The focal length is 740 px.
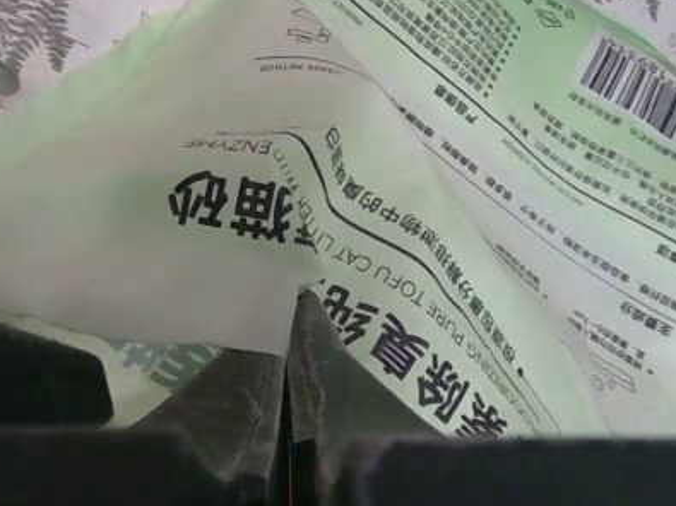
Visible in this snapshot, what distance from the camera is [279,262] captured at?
144 millimetres

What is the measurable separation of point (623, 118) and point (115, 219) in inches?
7.49

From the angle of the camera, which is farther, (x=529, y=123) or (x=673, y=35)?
(x=673, y=35)

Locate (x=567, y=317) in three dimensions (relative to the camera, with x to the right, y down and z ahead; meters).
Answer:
(0.071, 0.020, 0.238)

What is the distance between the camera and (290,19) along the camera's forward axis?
193mm

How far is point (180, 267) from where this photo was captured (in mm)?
141

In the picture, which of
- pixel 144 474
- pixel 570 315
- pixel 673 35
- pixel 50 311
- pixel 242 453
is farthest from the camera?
pixel 673 35

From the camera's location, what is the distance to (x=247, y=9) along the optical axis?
19.7cm

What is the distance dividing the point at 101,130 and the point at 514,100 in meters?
0.143

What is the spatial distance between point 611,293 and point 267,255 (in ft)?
0.465

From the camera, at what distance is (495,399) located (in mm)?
170

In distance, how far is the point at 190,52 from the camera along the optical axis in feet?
0.619

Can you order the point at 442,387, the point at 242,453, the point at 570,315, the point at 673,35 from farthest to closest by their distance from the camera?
the point at 673,35
the point at 570,315
the point at 442,387
the point at 242,453

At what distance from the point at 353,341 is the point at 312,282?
14mm

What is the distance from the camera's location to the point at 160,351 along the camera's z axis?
13.8cm

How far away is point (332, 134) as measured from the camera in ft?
0.534

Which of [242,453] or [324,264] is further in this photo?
[324,264]

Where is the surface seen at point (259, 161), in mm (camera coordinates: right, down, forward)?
(-16, -18, 146)

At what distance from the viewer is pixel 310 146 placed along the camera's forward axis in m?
0.158

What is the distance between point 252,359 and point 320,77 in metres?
0.091

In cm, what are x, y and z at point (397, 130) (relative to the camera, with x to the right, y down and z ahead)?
(1.4, -2.9, 17.4)

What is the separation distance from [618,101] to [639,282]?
65mm

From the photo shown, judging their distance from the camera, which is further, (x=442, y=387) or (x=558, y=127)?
(x=558, y=127)
